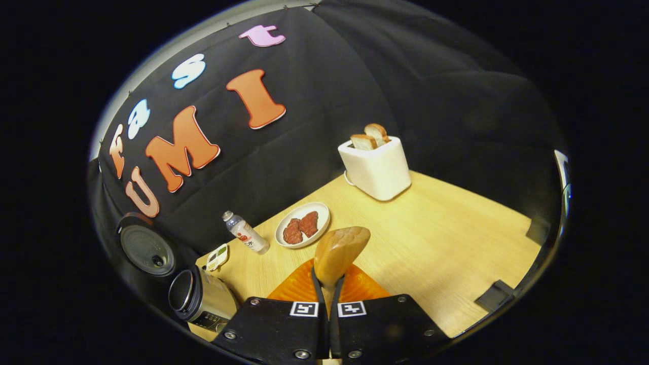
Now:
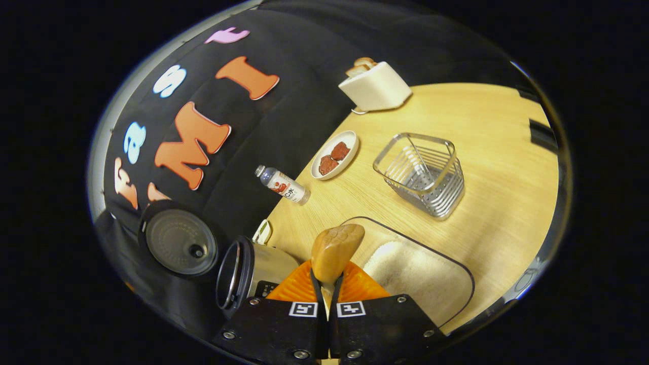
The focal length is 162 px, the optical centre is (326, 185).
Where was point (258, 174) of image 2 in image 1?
[225, 219]
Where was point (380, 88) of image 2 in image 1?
[374, 176]
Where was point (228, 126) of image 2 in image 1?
[218, 148]
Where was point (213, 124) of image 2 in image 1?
[205, 140]
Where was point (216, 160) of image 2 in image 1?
[197, 175]
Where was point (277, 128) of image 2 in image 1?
[264, 165]
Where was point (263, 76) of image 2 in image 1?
[271, 103]
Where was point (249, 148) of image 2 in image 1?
[231, 176]
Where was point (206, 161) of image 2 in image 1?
[188, 172]
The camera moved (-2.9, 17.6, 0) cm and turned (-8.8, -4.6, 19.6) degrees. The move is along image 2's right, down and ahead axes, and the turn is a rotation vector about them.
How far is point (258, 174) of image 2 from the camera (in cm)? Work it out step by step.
Same point in image 1: (225, 219)
Lens distortion: too large to triangulate
Estimated depth: about 44.9 cm
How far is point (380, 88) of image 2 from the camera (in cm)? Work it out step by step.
Same point in image 1: (374, 176)
Lens distortion: too large to triangulate
Estimated depth: about 34.6 cm
